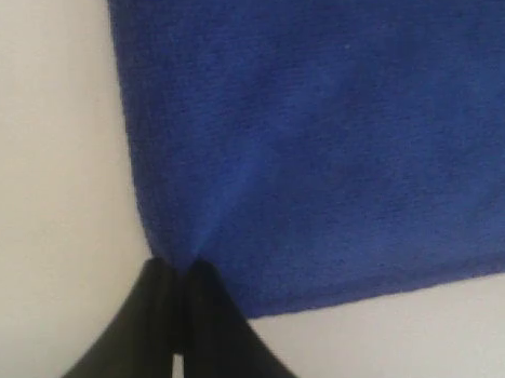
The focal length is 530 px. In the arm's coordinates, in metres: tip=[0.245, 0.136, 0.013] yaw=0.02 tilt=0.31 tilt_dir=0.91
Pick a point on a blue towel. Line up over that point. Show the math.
Blue towel: at (323, 76)
Where the gripper would land: (171, 298)
Offset right in the picture ≈ 0.034 m
Offset up in the picture ≈ 0.052 m
Picture right, in the arm's axes = (cos(yaw), sin(yaw)) = (cos(0.02), sin(0.02)) = (1.000, 0.020)
Picture up, in the arm's axes = (-sin(yaw), cos(yaw)) = (-0.020, 1.000)
Move = offset right · picture right + offset up · picture up = 0.034 · (1.000, 0.020) + 0.052 · (-0.020, 1.000) = (0.033, 0.053) m
New position = tip + move = (0.245, 0.136) + (0.033, 0.053) = (0.278, 0.189) m
Distance to move = √(0.033² + 0.053²) = 0.062 m
Already lined up (within 0.02 m)? 0.062 ≥ 0.02, so no
